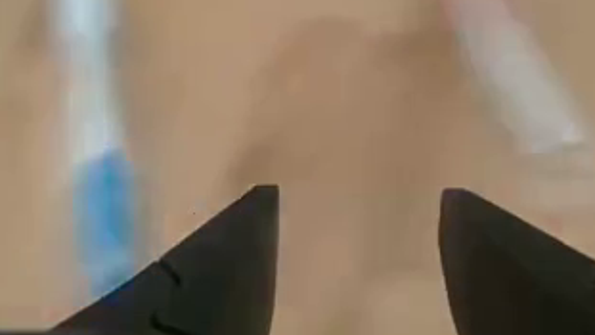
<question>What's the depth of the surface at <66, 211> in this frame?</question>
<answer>19.8 cm</answer>
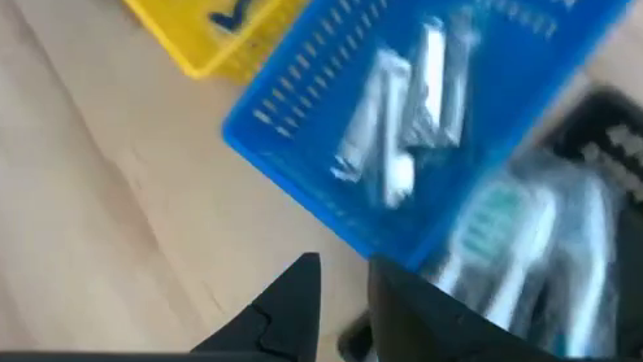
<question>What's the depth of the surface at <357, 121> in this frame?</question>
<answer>23.5 cm</answer>
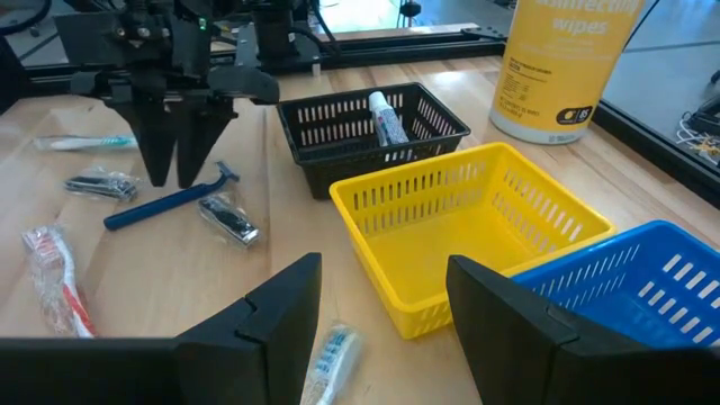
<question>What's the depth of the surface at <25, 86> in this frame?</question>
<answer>49.3 cm</answer>
